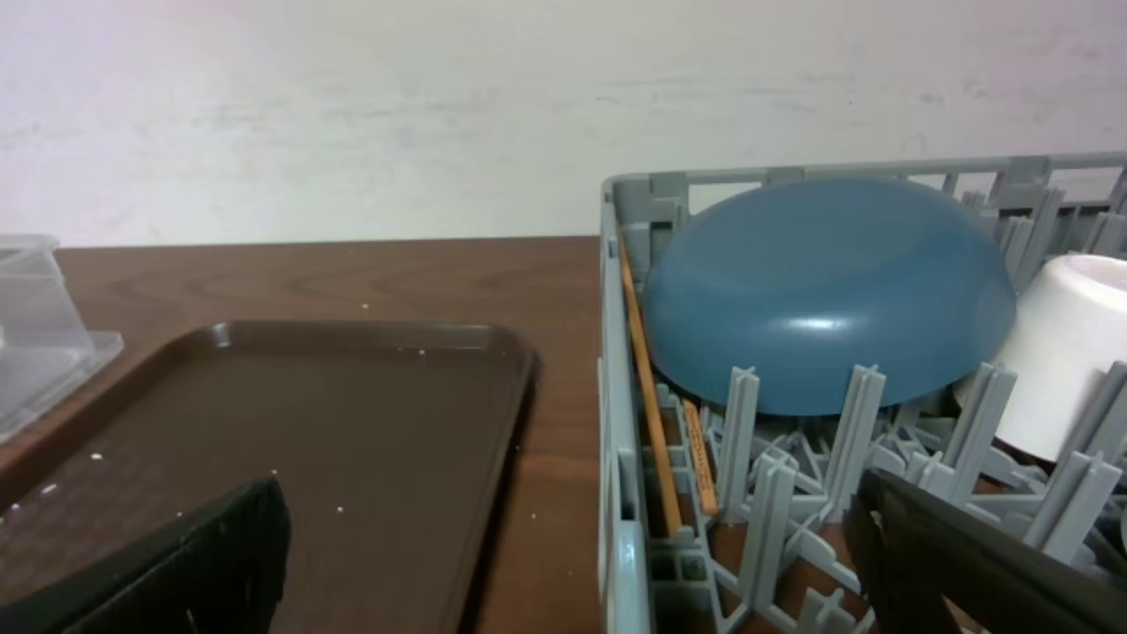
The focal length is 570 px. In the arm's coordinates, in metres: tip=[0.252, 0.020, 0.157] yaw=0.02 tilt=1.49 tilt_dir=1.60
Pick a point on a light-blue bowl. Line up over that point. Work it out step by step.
Light-blue bowl: pixel (823, 275)
Spot straight below the gripper: below the image
Error right in the image ≈ 0.124 m
Error up in the image ≈ 0.188 m
Image right, in the arm's axes = (cos(yaw), sin(yaw)) = (cos(0.02), sin(0.02)) = (1.000, 0.020)
Image up, in the arm's axes = (-sin(yaw), cos(yaw)) = (-0.020, 1.000)
Move = error right × image right + error up × image up = 0.124 × (1.000, 0.020) + 0.188 × (-0.020, 1.000) = (0.120, 0.190) m
Goal = tip + move = (0.252, 0.020) + (0.120, 0.190) = (0.372, 0.210) m
Distance to move = √(0.120² + 0.190²) = 0.225 m
Already lined up (within 0.02 m)? 0.225 ≥ 0.02, so no
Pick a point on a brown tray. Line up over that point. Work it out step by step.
Brown tray: pixel (365, 411)
Spot straight below the gripper: below the image
Error right in the image ≈ -0.144 m
Error up in the image ≈ 0.235 m
Image right, in the arm's axes = (cos(yaw), sin(yaw)) = (cos(0.02), sin(0.02)) = (1.000, 0.020)
Image up, in the arm's axes = (-sin(yaw), cos(yaw)) = (-0.020, 1.000)
Move = error right × image right + error up × image up = -0.144 × (1.000, 0.020) + 0.235 × (-0.020, 1.000) = (-0.149, 0.232) m
Goal = tip + move = (0.252, 0.020) + (-0.149, 0.232) = (0.103, 0.252) m
Distance to move = √((-0.149)² + 0.232²) = 0.276 m
Already lined up (within 0.02 m)? 0.276 ≥ 0.02, so no
